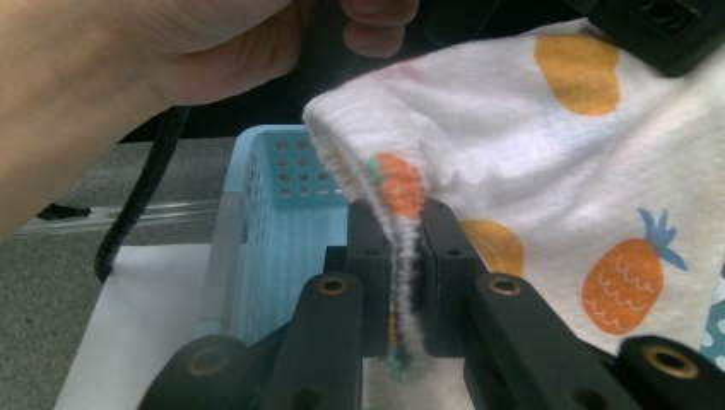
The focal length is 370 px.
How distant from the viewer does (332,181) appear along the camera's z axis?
0.301m

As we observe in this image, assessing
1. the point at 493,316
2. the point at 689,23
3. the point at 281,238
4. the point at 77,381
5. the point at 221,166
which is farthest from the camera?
the point at 221,166

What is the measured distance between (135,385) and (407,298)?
0.217m

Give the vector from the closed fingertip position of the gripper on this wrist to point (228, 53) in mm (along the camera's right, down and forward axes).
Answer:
(-56, -60, 19)

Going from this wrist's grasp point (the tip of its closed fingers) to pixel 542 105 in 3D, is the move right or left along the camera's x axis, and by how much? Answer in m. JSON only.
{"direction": "right", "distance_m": 0.045}

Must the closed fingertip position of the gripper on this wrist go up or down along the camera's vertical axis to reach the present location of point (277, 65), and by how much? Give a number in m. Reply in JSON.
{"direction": "up", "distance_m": 0.061}

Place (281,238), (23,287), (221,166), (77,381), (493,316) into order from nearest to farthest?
(493,316) < (77,381) < (281,238) < (23,287) < (221,166)

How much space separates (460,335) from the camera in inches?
3.05

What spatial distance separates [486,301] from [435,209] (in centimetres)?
3.5

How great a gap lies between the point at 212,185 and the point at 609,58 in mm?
1258

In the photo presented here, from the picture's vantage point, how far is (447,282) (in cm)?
7.6

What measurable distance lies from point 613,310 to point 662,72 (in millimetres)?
74

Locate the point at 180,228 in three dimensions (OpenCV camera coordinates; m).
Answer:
(-0.546, 0.071, 1.116)

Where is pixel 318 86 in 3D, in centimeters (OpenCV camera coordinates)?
(-1.8, -4.9, 15.3)

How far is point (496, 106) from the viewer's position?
0.359 ft

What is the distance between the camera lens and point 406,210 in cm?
9.1

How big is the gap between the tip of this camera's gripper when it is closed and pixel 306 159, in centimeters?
18.3

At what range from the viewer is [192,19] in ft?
0.366

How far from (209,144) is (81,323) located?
0.703 m

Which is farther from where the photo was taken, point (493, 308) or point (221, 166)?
point (221, 166)

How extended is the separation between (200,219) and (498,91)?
1161mm

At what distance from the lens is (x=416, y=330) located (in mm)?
87

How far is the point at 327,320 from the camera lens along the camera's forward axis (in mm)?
61

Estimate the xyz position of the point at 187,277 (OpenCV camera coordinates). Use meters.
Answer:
(-0.128, 0.054, 0.272)

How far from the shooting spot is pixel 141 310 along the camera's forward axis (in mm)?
253

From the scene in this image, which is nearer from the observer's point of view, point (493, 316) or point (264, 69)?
point (493, 316)

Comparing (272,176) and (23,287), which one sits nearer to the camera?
(272,176)
